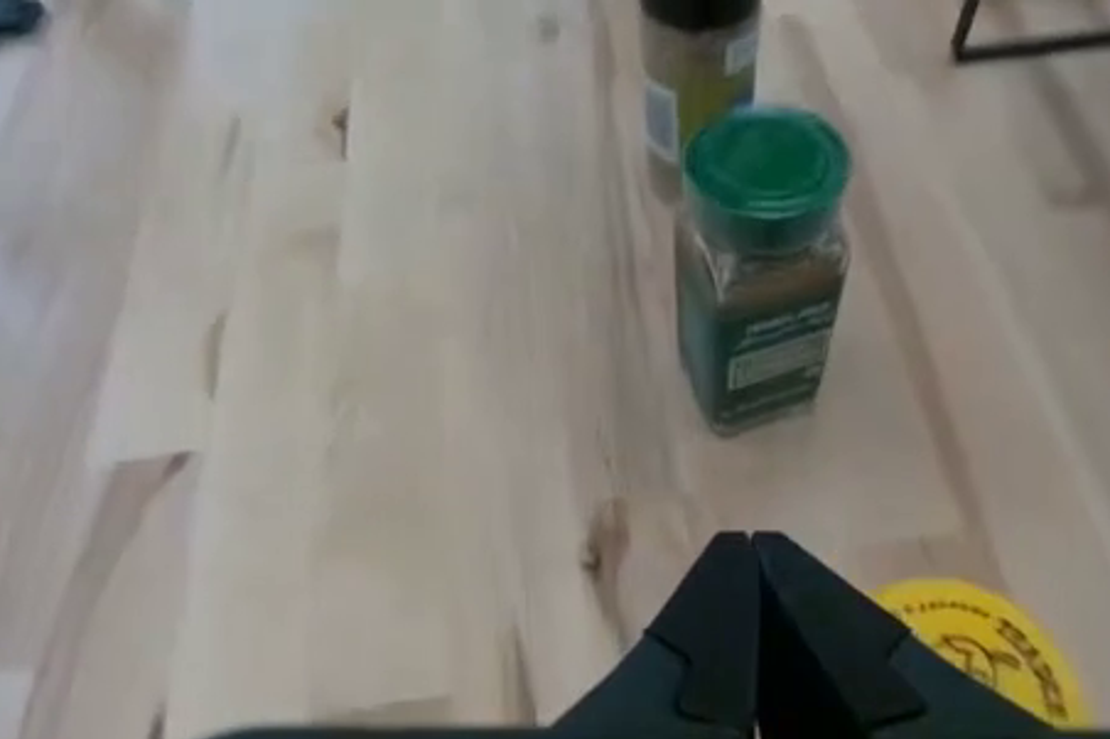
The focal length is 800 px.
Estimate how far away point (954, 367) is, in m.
0.310
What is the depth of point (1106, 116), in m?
0.382
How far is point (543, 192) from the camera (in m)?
0.361
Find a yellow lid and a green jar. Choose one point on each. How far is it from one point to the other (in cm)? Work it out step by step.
Yellow lid: at (961, 617), depth ≈ 14.9 cm
Green jar: at (760, 232), depth ≈ 20.9 cm
Gap in the image plane ≈ 9.3 cm
Depth gap = 20.9 - 14.9 = 6.0 cm
Straight-line distance = √(gap in the image plane² + depth gap²) = √(9.3² + 6.0²) = 11.1 cm
